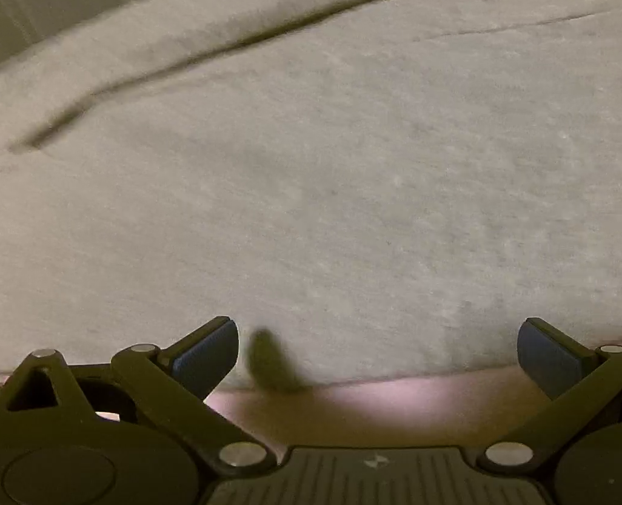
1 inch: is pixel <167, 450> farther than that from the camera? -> yep
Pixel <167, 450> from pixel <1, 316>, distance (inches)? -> 8.9 inches
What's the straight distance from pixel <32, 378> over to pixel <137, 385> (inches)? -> 1.0 inches
